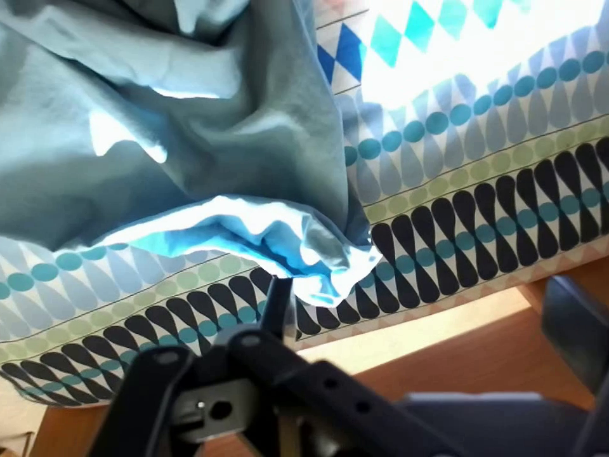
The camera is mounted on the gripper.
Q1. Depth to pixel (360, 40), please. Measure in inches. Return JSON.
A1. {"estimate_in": 12.4}

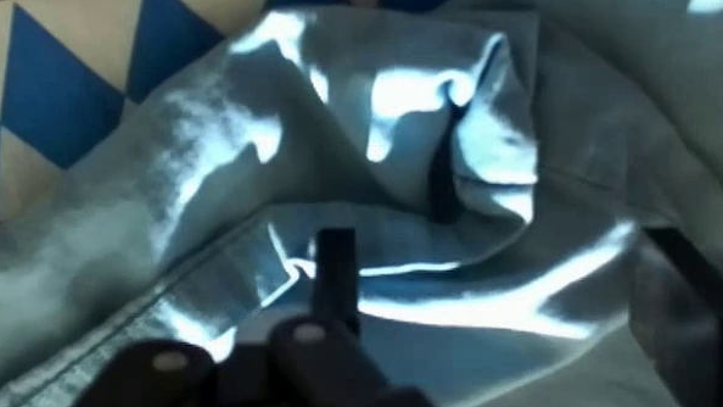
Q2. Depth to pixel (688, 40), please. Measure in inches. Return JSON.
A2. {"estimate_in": 6.6}

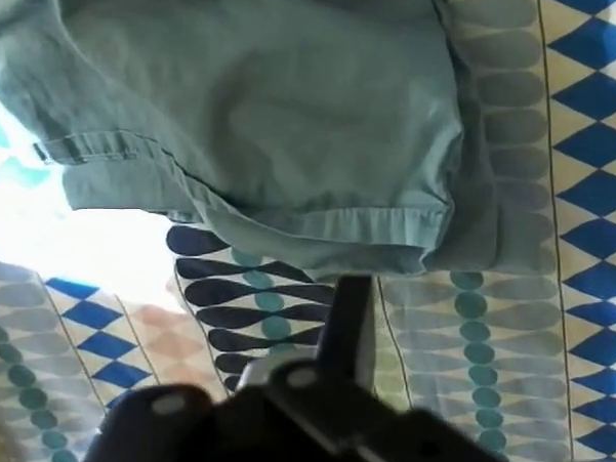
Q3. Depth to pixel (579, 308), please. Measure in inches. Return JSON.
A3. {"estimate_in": 15.0}

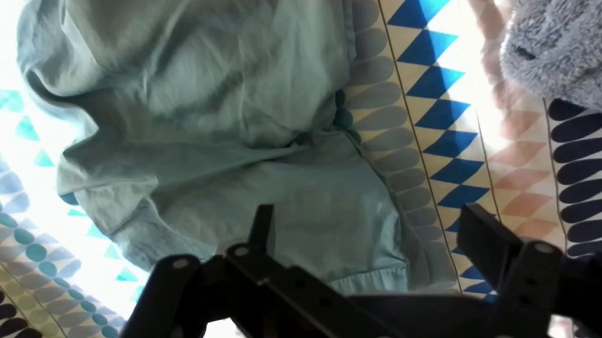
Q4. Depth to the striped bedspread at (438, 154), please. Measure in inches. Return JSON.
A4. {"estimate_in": 10.3}

